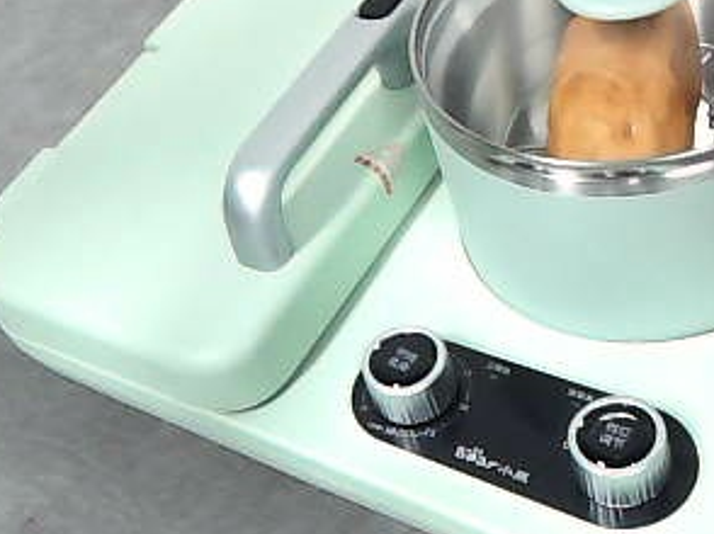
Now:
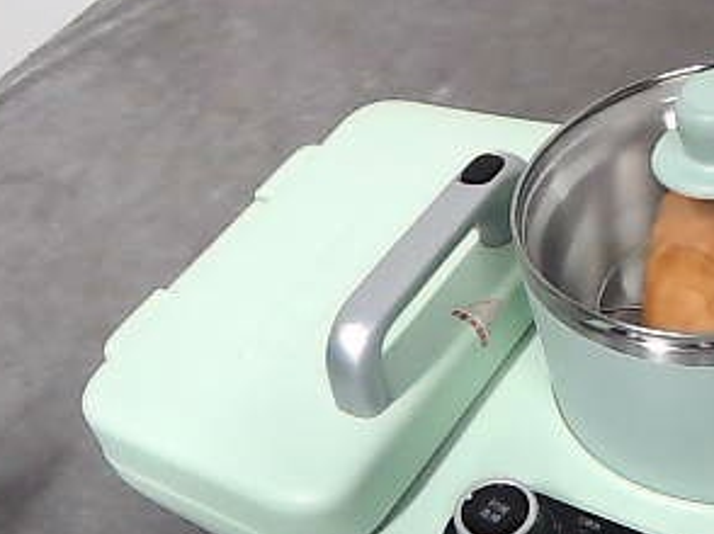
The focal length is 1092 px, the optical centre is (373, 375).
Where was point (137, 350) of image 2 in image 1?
[24, 213]
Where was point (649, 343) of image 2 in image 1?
[555, 175]
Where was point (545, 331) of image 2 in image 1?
[449, 172]
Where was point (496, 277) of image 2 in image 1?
[400, 121]
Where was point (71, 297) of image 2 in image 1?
out of view
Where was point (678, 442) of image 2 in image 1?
[585, 280]
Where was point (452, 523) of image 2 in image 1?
[361, 374]
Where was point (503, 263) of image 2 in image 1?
[407, 105]
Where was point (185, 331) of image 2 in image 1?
[75, 190]
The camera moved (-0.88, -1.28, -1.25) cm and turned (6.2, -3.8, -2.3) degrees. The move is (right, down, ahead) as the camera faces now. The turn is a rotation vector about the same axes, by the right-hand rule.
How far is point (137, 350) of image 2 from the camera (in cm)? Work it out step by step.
Same point in image 1: (24, 213)
Lens distortion: small
Corrected for the turn = (24, 213) rotated by (-6.2, 3.8, 2.3) degrees = (110, 322)
Parallax in y = 322 - 350 = -28 px
Pixels from centre = 322 - 375 = -53 px
Depth = (focal length * move down - pixels from centre * move ahead) / parallax = (1092 * (-1.28) - (-53) * (-1.25)) / (-28) = (-1397.76 - 66.25) / (-28) = -1464.01 / (-28) = 52.3 cm
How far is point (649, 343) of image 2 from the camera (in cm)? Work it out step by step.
Same point in image 1: (555, 175)
Lens distortion: small
Corrected for the turn = (555, 175) rotated by (-6.2, 3.8, 2.3) degrees = (633, 302)
Parallax in y = 302 - 343 = -41 px
Pixels from centre = 302 - 375 = -73 px
Depth = (focal length * move down - pixels from centre * move ahead) / parallax = (1092 * (-1.28) - (-73) * (-1.25)) / (-41) = (-1397.76 - 91.25) / (-41) = -1489.01 / (-41) = 36.3 cm
